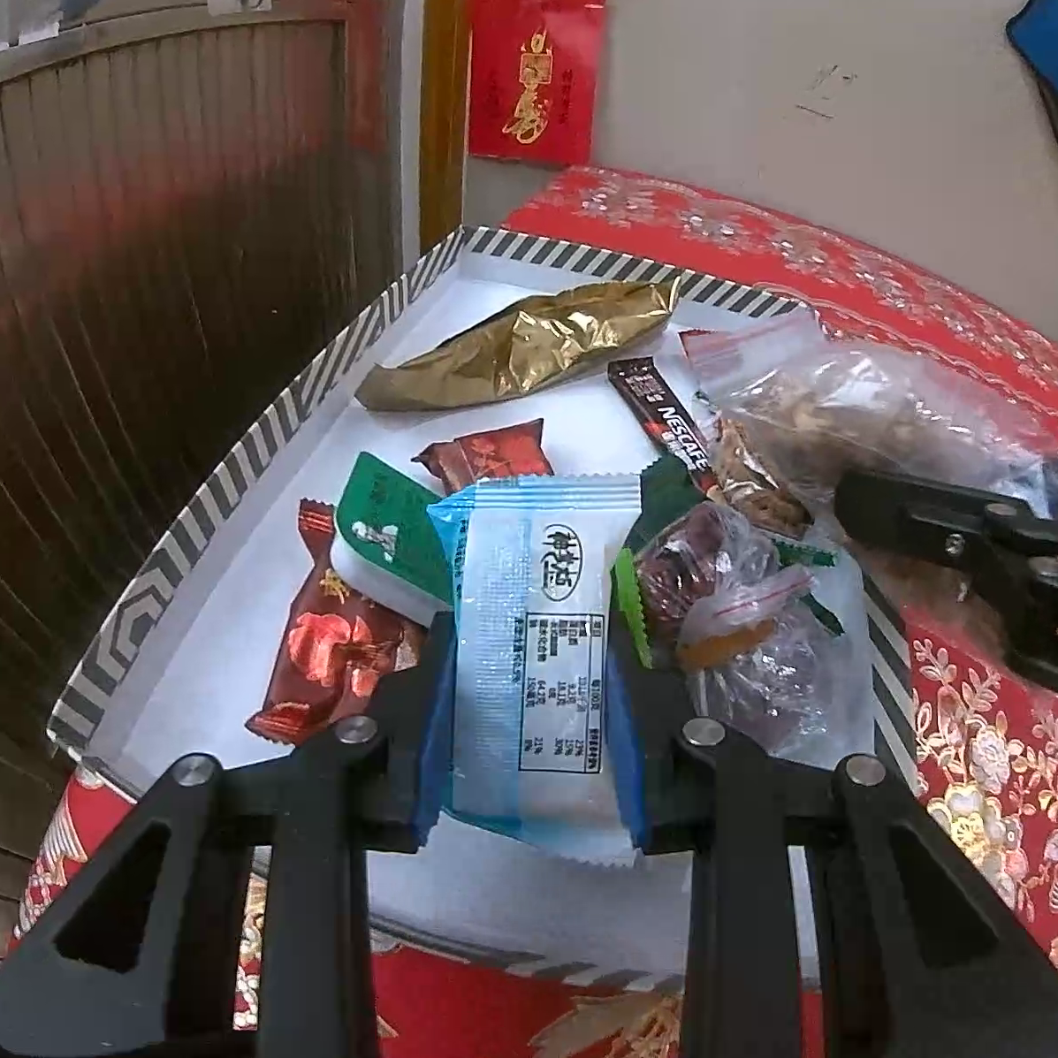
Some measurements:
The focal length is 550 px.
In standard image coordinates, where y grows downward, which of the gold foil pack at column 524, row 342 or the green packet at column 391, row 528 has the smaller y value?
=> the gold foil pack
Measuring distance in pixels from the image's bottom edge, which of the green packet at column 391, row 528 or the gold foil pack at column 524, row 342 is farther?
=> the gold foil pack
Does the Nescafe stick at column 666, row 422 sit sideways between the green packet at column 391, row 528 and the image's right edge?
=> yes
